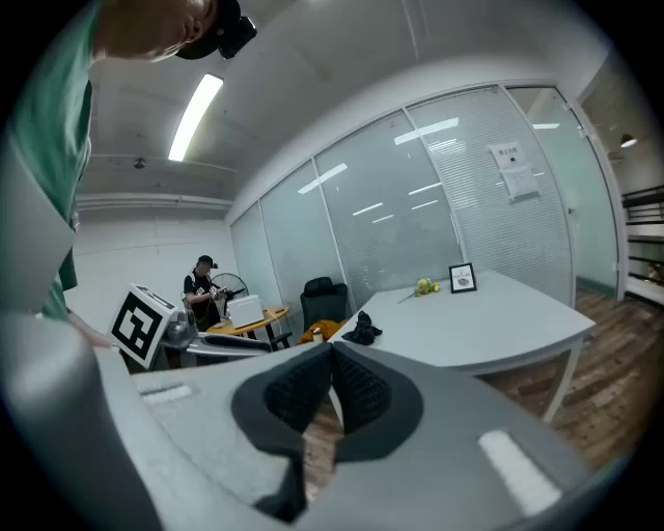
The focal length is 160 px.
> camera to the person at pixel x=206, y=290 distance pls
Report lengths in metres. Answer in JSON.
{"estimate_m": 1.628}
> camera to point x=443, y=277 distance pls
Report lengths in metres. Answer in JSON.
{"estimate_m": 1.166}
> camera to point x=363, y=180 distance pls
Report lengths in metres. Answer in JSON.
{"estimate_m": 1.414}
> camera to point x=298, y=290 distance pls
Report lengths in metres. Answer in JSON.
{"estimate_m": 2.021}
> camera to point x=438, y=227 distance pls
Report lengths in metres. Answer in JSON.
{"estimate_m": 1.143}
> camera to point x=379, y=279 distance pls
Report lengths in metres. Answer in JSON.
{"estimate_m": 1.464}
